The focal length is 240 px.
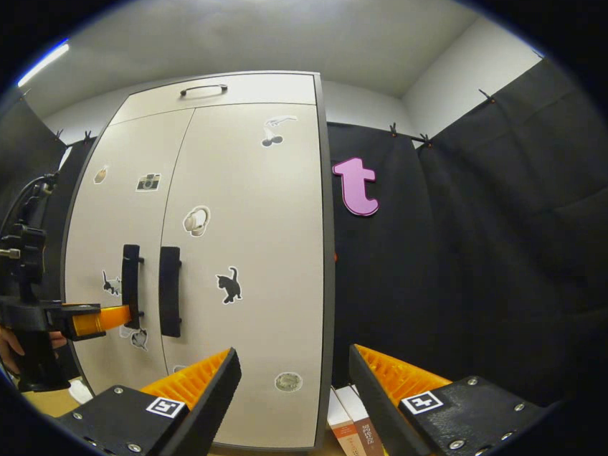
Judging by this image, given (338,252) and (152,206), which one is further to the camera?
(338,252)

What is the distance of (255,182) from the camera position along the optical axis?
346 millimetres

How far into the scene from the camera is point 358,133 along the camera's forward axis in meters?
1.053

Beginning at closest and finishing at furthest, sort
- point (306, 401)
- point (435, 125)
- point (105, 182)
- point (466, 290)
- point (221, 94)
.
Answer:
point (306, 401)
point (105, 182)
point (221, 94)
point (466, 290)
point (435, 125)

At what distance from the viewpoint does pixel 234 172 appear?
13.66 inches

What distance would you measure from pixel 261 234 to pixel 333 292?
0.458 feet

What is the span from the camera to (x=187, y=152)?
351 mm

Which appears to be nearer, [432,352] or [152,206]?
[152,206]

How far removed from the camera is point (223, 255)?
0.309 metres

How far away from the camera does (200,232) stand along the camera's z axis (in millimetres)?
314

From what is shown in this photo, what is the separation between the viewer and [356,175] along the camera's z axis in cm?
96.2

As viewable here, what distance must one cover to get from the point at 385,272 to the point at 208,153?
2.500 feet

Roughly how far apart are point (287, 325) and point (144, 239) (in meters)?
0.270

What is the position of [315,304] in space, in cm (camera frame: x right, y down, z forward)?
(1.8, 12.2, 30.7)

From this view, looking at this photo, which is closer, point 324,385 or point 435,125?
point 324,385

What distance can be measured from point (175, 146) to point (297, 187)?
250 mm

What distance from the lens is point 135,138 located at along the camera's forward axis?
0.351m

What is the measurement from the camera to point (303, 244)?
1.075 ft

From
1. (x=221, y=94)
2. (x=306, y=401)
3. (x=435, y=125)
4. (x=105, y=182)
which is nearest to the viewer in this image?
(x=306, y=401)

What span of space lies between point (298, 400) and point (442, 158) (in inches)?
46.57

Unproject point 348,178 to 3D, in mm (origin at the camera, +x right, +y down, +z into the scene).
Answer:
(195, -245, 957)

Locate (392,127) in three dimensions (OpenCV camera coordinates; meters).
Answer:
(0.502, -0.641, 1.106)

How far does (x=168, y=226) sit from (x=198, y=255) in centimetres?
7.6
